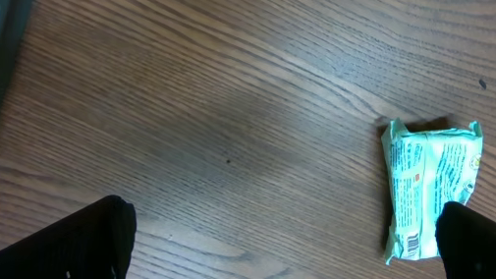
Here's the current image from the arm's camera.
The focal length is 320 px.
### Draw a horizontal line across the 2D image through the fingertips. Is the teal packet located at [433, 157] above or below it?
In the 2D image, the teal packet located at [433, 157] is above the fingertips.

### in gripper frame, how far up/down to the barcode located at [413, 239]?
Go 13.5 cm down.

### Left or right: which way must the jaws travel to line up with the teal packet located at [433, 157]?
My answer: right.

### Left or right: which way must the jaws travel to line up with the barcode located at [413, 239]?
My answer: right.

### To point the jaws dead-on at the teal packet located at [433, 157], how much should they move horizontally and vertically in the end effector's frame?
Move 11.3 cm right and 6.9 cm down.

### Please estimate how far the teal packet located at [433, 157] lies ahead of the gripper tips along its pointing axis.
12.6 cm in the pointing direction.

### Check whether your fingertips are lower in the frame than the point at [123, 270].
No.

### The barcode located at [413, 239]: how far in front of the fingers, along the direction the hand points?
Approximately 10.7 cm.

